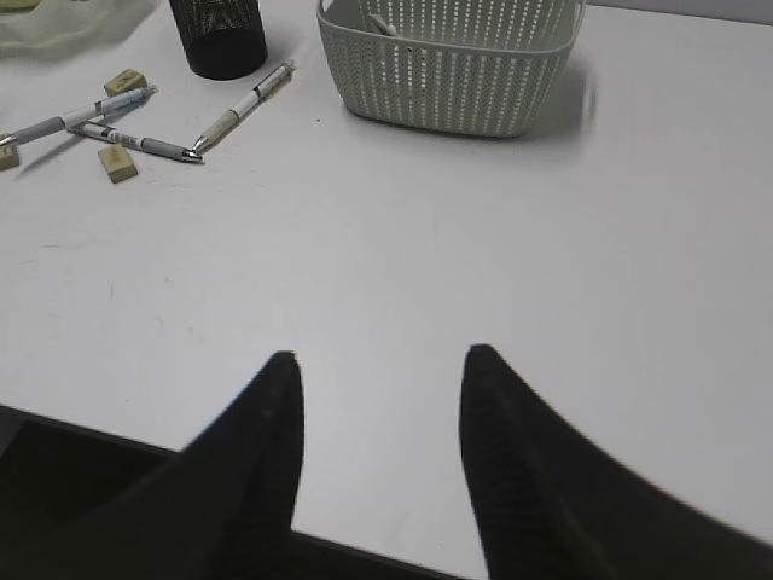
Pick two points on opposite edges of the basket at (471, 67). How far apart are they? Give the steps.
Actual size ≈ 18.5 cm
Edge pixels: (330, 68), (562, 68)
Size in pixels = 562 − 330 = 232 px
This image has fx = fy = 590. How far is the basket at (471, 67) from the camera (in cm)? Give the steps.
Depth = focal length × actual size ÷ size in pixels = 590 × 18.5 ÷ 232 = 47.0 cm
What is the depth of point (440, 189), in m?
0.472
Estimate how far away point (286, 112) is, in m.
0.537
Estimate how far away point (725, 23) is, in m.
0.605
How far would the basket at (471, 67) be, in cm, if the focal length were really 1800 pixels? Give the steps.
Depth = focal length × actual size ÷ size in pixels = 1800 × 18.5 ÷ 232 = 143.5 cm
